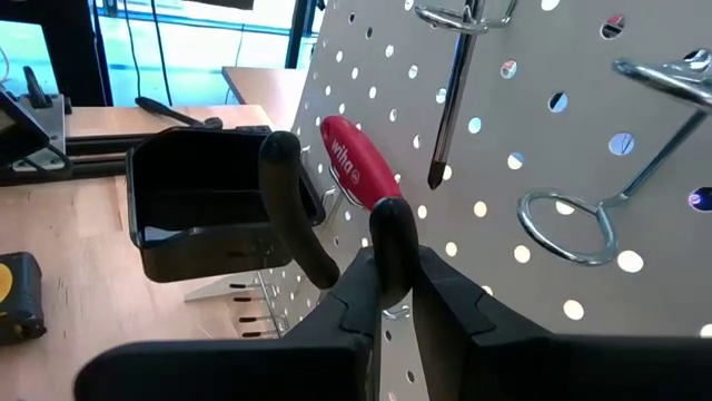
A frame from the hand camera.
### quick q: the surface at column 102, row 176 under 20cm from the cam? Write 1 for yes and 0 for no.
0

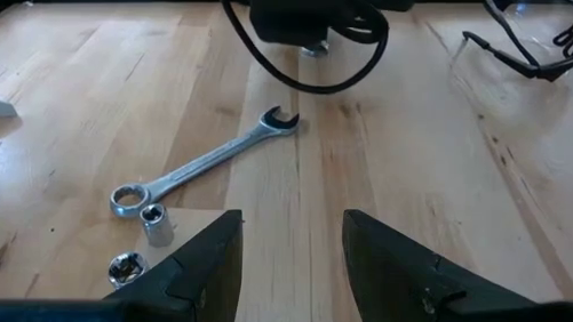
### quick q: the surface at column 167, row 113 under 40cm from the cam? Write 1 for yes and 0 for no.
1

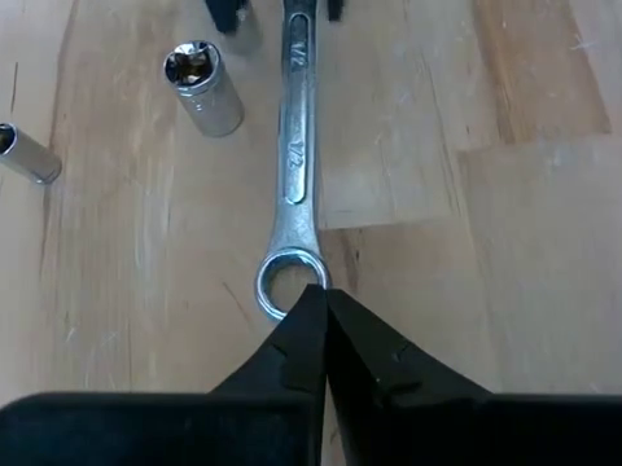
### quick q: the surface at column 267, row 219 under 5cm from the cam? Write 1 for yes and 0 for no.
0

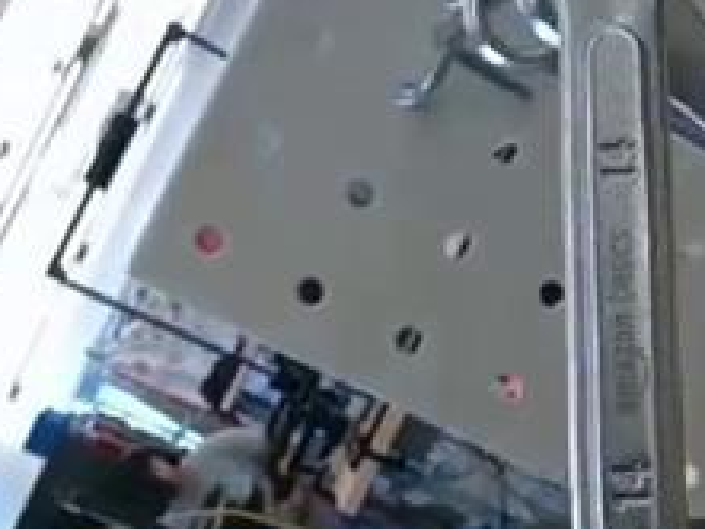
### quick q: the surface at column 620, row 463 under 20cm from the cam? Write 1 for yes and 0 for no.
1

